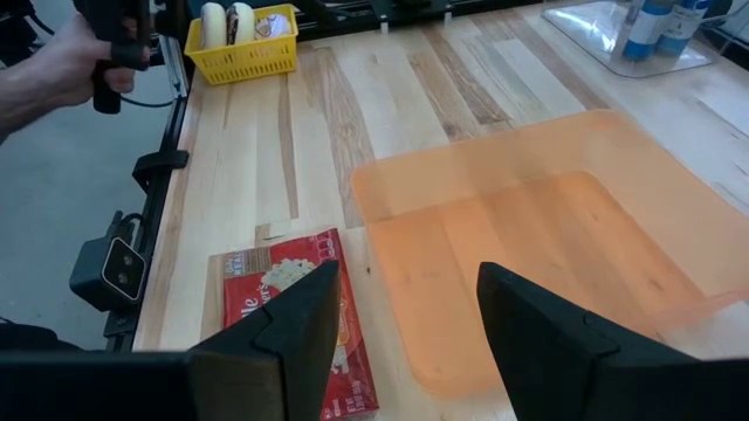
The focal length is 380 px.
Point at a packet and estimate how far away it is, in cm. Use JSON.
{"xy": [354, 374], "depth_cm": 26.2}
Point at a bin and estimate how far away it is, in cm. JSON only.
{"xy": [550, 257], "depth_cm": 32.7}
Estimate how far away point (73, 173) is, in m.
1.802
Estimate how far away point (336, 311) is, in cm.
9.8
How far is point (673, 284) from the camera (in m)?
0.303
